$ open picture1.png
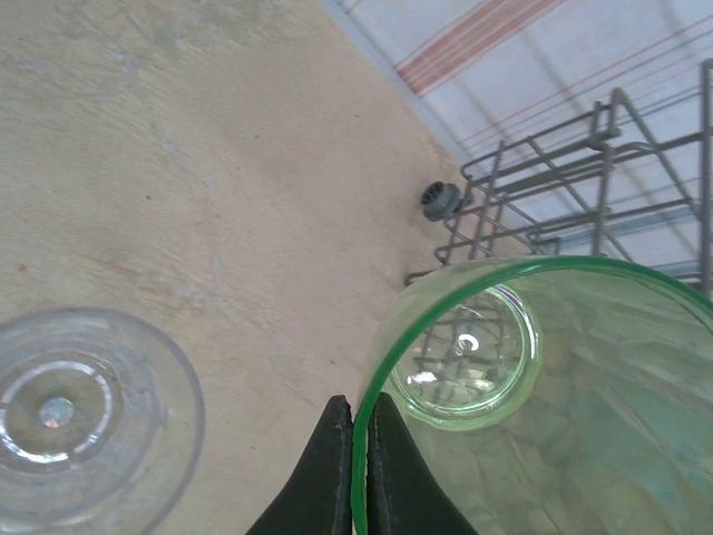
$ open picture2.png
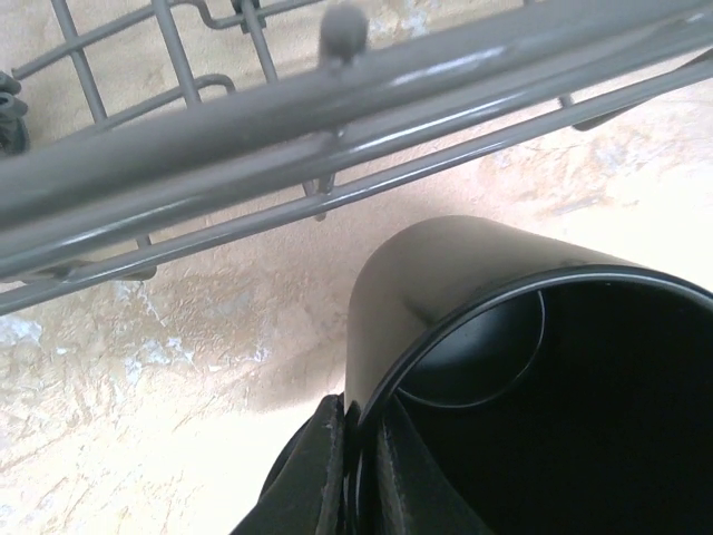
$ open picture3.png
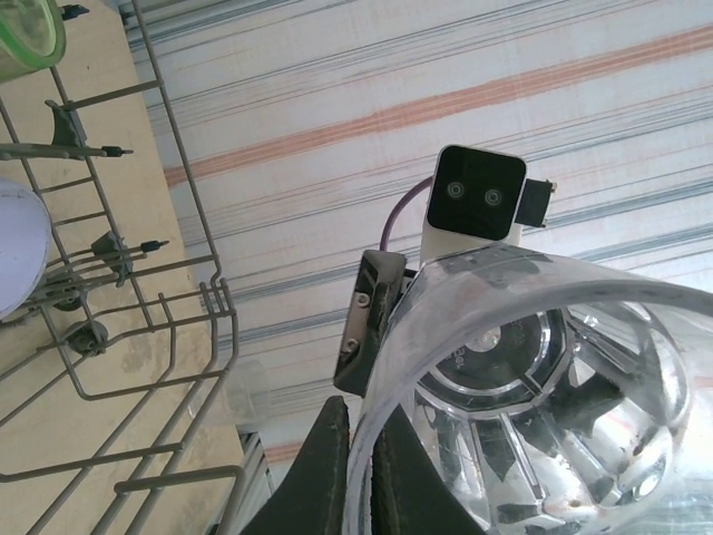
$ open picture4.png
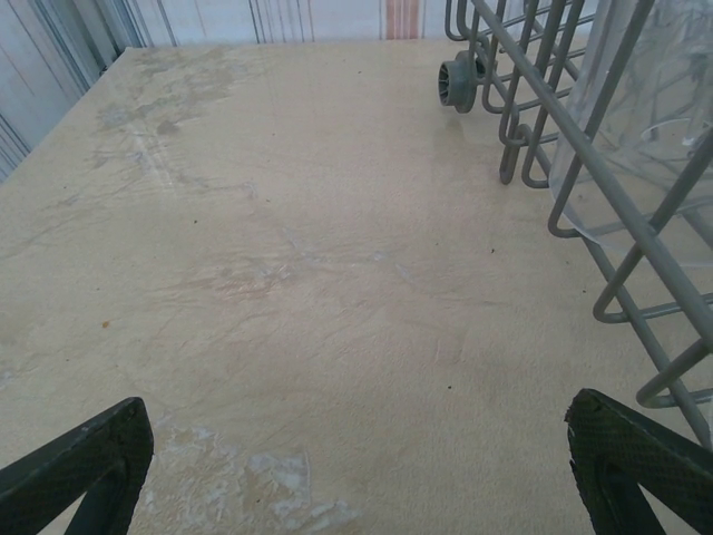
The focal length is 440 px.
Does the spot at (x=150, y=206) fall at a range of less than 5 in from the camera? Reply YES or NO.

NO.

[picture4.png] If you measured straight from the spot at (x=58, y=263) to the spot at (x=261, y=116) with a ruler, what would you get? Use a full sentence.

Taking depth into account, the spot at (x=58, y=263) and the spot at (x=261, y=116) are 6.3 in apart.

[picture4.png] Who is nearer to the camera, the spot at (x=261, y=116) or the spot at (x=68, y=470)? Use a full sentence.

Depth-wise, of the spot at (x=261, y=116) and the spot at (x=68, y=470), the nearer is the spot at (x=68, y=470).

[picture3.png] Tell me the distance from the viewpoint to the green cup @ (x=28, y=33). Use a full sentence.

The distance from the camera to the green cup @ (x=28, y=33) is 9.9 in.

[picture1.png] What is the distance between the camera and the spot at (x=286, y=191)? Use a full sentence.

The distance from the camera to the spot at (x=286, y=191) comes out to 12.1 in.

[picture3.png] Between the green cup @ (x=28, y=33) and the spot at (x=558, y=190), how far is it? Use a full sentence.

A straight line from the spot at (x=558, y=190) to the green cup @ (x=28, y=33) would be 27.5 in long.

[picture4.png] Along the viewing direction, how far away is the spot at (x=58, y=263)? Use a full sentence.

The spot at (x=58, y=263) appears at a camera distance of 8.9 in.

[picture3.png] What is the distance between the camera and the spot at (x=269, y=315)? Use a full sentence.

The spot at (x=269, y=315) lies at roughly 29.8 in from the camera.

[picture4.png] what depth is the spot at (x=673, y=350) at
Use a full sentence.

The camera sees the spot at (x=673, y=350) at a depth of 6.8 in.

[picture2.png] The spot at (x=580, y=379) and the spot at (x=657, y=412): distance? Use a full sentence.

The Euclidean distance from the spot at (x=580, y=379) to the spot at (x=657, y=412) measures 1.1 in.

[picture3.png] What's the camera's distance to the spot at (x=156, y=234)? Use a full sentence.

The spot at (x=156, y=234) has a depth from the camera of 23.5 in.

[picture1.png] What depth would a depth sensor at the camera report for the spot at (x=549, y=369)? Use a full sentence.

The photo places the spot at (x=549, y=369) at a depth of 5.8 in.

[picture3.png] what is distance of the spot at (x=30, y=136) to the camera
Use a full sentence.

The spot at (x=30, y=136) appears at a camera distance of 16.1 in.

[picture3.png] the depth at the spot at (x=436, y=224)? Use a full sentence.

Along the camera's viewing axis, the spot at (x=436, y=224) is 8.4 in out.

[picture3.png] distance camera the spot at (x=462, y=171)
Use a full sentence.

The depth of the spot at (x=462, y=171) is 8.0 in.

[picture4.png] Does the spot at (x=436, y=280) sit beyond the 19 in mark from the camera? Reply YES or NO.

NO.

